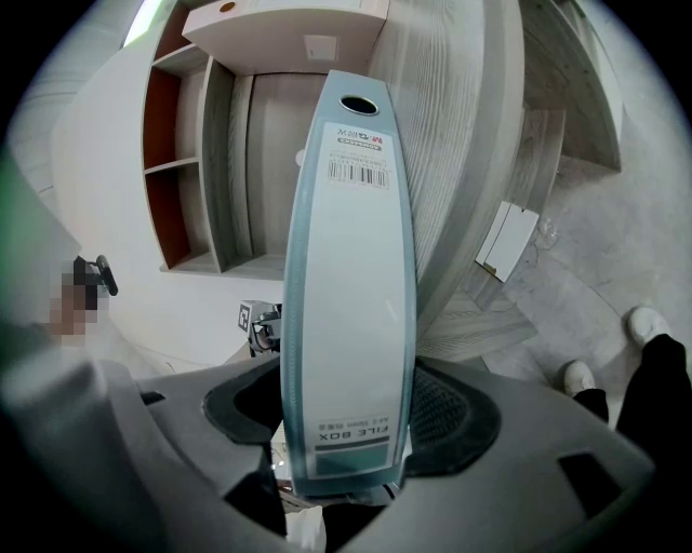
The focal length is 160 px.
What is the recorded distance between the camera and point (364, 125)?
0.077 m

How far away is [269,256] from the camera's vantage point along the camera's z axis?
0.508m

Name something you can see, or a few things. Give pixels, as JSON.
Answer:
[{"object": "white sheet", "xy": [506, 239]}, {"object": "shoe", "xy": [648, 324]}]

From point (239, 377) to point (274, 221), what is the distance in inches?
20.07

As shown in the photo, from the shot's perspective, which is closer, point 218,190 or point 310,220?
point 310,220

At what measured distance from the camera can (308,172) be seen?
67 millimetres

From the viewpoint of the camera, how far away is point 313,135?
70 mm

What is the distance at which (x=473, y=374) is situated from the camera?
0.052 meters

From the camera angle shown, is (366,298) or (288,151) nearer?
(366,298)

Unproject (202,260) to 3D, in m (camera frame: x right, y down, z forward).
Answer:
(-0.488, -0.046, 0.437)

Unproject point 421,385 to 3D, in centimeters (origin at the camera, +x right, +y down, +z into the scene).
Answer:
(3.2, 5.0, 6.3)

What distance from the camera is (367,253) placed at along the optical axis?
0.220 ft

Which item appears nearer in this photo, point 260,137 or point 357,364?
point 357,364

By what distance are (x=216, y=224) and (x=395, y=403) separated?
20.07 inches

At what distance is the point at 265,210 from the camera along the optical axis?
44.9cm

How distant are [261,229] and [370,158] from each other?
51.0 cm

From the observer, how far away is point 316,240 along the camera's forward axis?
0.064m

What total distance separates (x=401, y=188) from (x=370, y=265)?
0.044 metres
